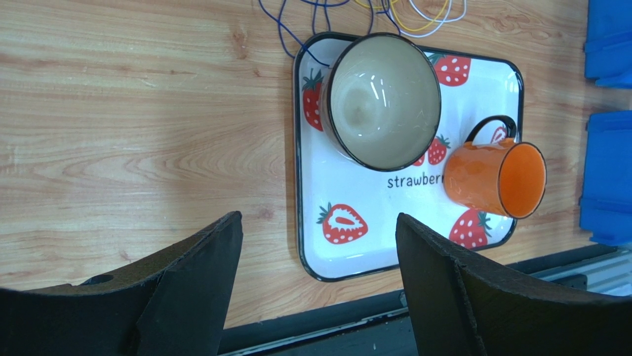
Input: If the gripper had to move its fingertip point to the orange mug, what x, y, z displacement in millimetres along the camera axes (x right, y down, z forward) would that be?
Output: (196, -26, 207)
